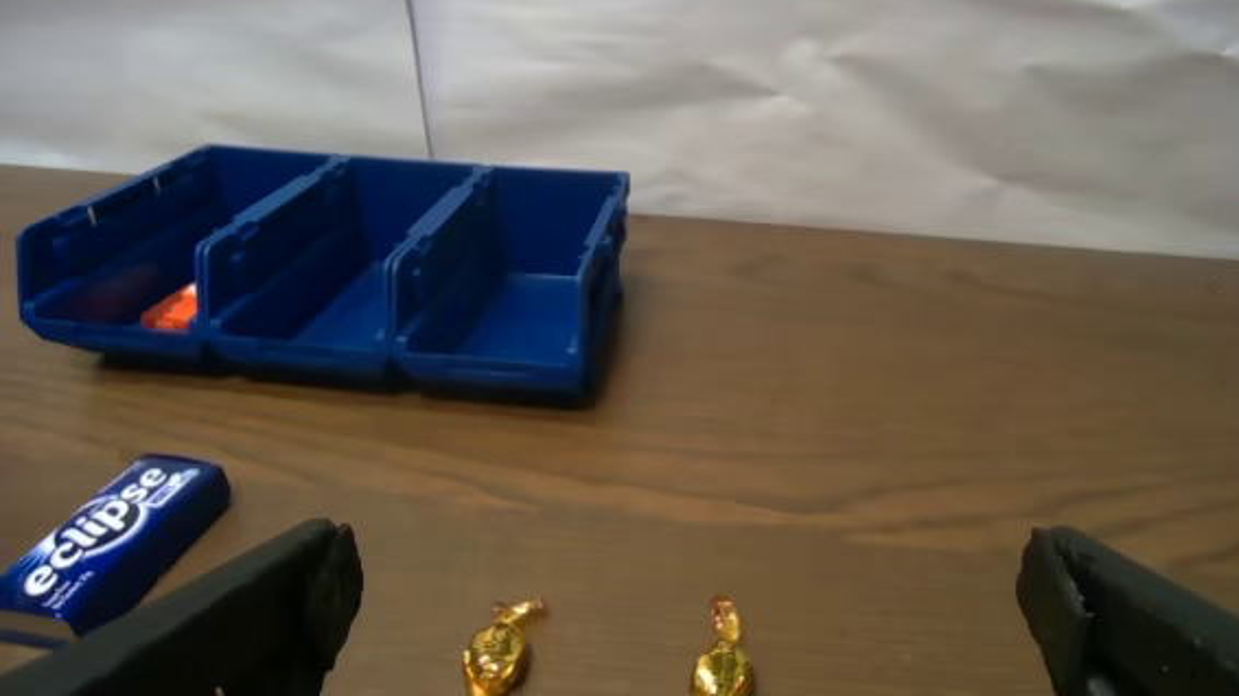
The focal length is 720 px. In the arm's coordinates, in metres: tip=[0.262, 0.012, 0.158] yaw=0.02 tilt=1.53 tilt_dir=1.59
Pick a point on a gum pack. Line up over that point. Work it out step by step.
Gum pack: at (110, 532)
Spot straight below the gripper: below the image
Gap right in the image ~ -0.219 m
Gap up in the image ~ 0.114 m
Image right, in the arm's axes = (cos(yaw), sin(yaw)) = (cos(0.02), sin(0.02)) = (1.000, 0.020)
Image up, in the arm's axes = (-sin(yaw), cos(yaw)) = (-0.020, 1.000)
Move = gap right * image right + gap up * image up = -0.219 * (1.000, 0.020) + 0.114 * (-0.020, 1.000) = (-0.221, 0.110) m
New position = tip + move = (0.262, 0.012) + (-0.221, 0.110) = (0.041, 0.122) m
Distance to move = sqrt((-0.221)**2 + 0.110**2) = 0.247 m
Lined up to begin with (within 0.02 m)? 0.247 >= 0.02, so no
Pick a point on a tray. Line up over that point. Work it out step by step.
Tray: at (506, 335)
Spot straight below the gripper: below the image
Gap right in the image ~ -0.116 m
Gap up in the image ~ 0.297 m
Image right, in the arm's axes = (cos(yaw), sin(yaw)) = (cos(0.02), sin(0.02)) = (1.000, 0.020)
Image up, in the arm's axes = (-sin(yaw), cos(yaw)) = (-0.020, 1.000)
Move = gap right * image right + gap up * image up = -0.116 * (1.000, 0.020) + 0.297 * (-0.020, 1.000) = (-0.122, 0.295) m
New position = tip + move = (0.262, 0.012) + (-0.122, 0.295) = (0.140, 0.307) m
Distance to move = sqrt((-0.122)**2 + 0.295**2) = 0.319 m
Lined up to begin with (within 0.02 m)? 0.319 >= 0.02, so no
